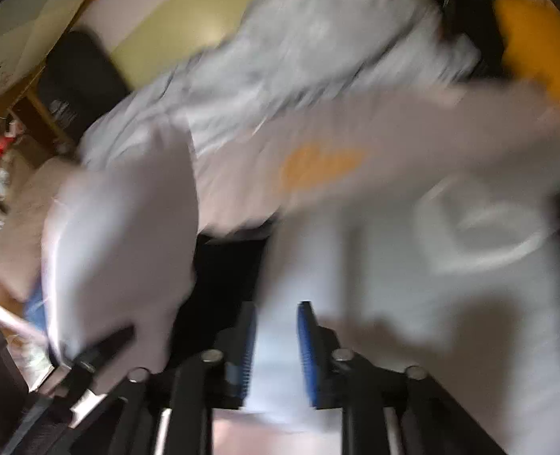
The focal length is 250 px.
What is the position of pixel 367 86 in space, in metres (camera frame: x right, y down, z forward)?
(0.192, -0.314, 0.453)

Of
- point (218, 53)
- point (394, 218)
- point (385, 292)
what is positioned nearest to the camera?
point (385, 292)

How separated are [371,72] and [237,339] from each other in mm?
550

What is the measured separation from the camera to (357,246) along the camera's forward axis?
0.243 meters

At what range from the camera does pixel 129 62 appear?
71.9 cm

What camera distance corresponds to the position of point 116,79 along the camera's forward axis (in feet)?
2.420

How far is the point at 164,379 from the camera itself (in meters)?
0.065

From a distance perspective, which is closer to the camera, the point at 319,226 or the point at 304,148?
the point at 319,226

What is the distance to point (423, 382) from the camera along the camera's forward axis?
0.185 feet

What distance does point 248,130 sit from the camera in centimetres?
56.5

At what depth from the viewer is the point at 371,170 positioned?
30.5 centimetres

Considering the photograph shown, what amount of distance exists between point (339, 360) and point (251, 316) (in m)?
0.047

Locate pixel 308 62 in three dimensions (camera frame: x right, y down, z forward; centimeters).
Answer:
(6.0, -33.9, 41.9)

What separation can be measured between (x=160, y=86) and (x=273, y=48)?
1.297 feet

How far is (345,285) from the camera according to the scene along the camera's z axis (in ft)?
0.727

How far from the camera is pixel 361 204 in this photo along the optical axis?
0.907ft

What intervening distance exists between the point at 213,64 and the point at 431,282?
2.237 feet

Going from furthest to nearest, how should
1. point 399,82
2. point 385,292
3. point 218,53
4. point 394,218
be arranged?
point 218,53, point 399,82, point 394,218, point 385,292

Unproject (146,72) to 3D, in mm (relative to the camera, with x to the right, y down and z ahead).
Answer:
(-553, -664, 767)

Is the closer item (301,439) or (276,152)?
(301,439)

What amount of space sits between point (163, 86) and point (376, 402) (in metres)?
0.860

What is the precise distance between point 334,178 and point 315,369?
28.6 centimetres

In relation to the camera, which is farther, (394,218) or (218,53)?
(218,53)
